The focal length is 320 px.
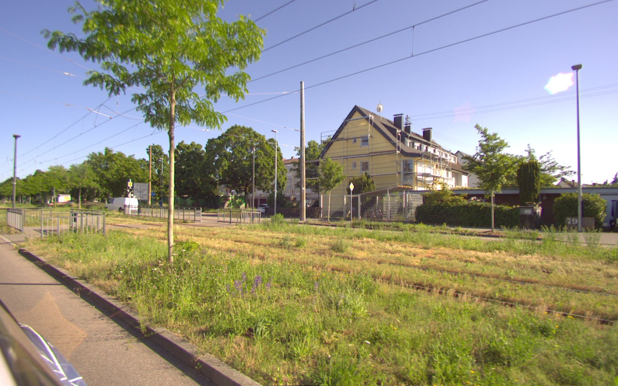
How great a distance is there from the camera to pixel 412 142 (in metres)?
36.1

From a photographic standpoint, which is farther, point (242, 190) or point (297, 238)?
point (242, 190)

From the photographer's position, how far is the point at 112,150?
5487 cm

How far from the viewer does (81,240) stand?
30.0 feet

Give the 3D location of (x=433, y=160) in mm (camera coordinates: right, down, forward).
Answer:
(12961, -3074, 32221)

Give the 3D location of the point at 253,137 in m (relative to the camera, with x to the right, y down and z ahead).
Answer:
(-7.47, -7.88, 47.61)

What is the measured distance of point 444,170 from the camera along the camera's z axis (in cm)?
4094

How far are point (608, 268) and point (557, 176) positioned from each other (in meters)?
32.6

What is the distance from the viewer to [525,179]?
22.1m

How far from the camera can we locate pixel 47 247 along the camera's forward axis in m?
8.79

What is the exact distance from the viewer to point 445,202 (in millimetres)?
23358

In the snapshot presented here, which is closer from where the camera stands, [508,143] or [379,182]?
[508,143]

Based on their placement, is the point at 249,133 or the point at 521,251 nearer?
the point at 521,251

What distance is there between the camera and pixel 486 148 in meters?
16.6

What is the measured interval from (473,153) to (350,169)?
19.0m

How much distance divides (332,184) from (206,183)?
3334cm

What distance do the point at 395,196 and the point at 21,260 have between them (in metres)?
24.9

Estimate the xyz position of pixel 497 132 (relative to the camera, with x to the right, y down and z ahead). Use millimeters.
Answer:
(10077, -3007, 16741)

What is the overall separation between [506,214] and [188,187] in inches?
1626

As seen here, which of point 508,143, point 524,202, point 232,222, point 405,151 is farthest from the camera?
point 405,151

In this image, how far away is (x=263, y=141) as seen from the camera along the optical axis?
1876 inches

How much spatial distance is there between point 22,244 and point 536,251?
14564mm

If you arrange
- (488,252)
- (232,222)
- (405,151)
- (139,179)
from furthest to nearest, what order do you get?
(139,179), (405,151), (232,222), (488,252)
